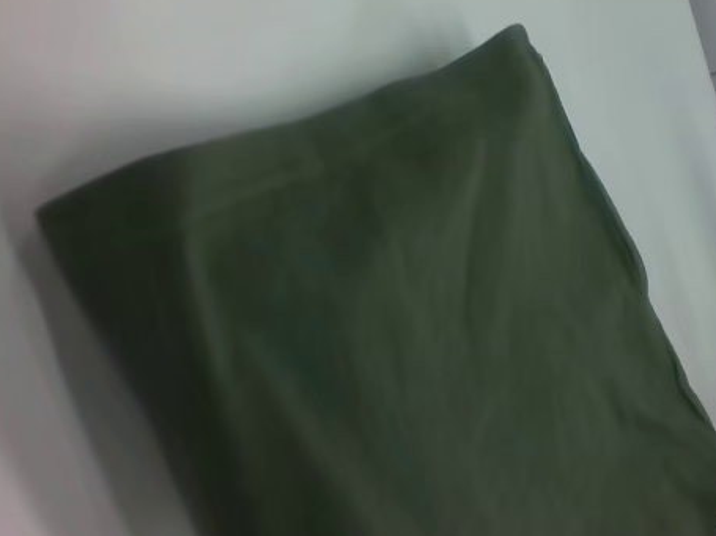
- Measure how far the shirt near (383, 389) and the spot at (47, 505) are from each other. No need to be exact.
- roughly 92 millimetres
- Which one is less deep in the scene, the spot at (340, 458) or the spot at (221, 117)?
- The spot at (340, 458) sits closer.
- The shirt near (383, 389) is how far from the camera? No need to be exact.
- Estimated at 272 millimetres.
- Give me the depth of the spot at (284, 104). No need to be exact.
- Maybe 325 millimetres.
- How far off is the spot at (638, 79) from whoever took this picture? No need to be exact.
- 621 millimetres, roughly.
